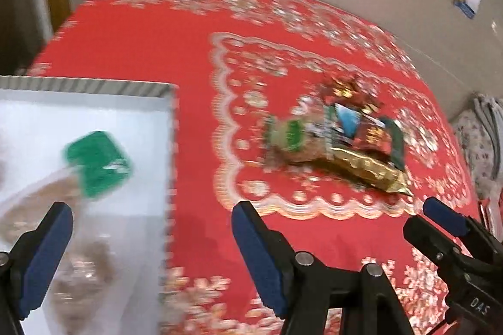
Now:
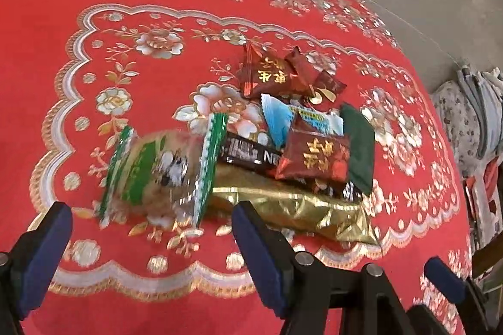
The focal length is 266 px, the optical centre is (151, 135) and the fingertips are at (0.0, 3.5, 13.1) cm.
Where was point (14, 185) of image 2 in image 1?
[200, 144]
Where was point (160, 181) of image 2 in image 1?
[311, 136]
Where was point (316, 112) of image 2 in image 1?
[369, 116]
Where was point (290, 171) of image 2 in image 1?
[360, 145]
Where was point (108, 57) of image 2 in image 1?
[241, 70]
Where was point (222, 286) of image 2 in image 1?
[335, 212]
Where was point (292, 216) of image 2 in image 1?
[364, 169]
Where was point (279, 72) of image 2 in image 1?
[346, 89]
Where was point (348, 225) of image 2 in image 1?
[394, 180]
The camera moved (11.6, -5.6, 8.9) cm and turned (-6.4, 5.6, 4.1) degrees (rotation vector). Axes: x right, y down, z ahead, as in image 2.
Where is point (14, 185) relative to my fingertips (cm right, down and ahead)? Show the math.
Same point in image 1: (200, 144)
Lens distortion: too large to triangulate
Depth ≈ 16.3 cm
Right of the camera ≈ -9.3 cm
Down from the camera ≈ 3.4 cm
From the fingertips = (right, down, depth) - fingertips = (-9.3, 3.4, 16.3) - (0.0, 3.5, 13.1) = (-9.3, -0.1, 3.2) cm
Between the fingers? no
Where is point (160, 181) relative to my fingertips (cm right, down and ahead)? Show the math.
Same point in image 1: (311, 136)
Lens distortion: too large to triangulate
Depth ≈ 13.0 cm
Right of the camera = (x - centre x) × depth / focal length = (160 - 151) × 13.0 / 266 = 0.4 cm
Down from the camera = (y - centre y) × depth / focal length = (181 - 135) × 13.0 / 266 = 2.2 cm
From the fingertips = (right, down, depth) - fingertips = (0.4, 2.2, 13.0) - (0.0, 3.5, 13.1) = (0.4, -1.3, -0.1) cm
Between the fingers? maybe
